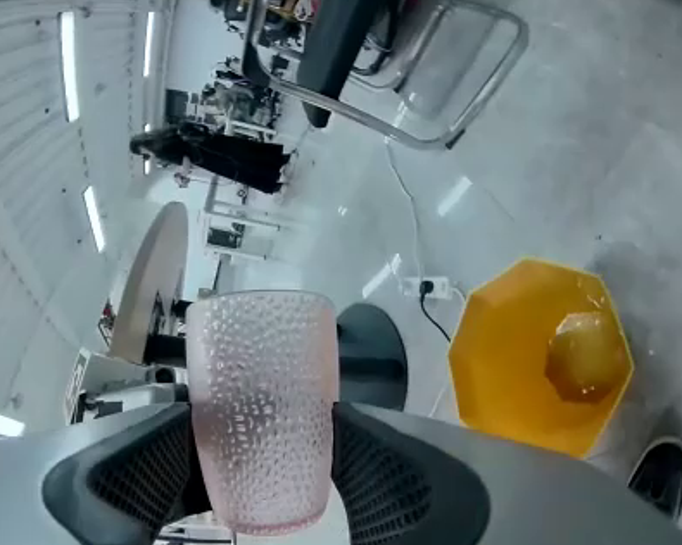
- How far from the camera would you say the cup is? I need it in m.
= 0.084
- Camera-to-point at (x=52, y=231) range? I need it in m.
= 2.095
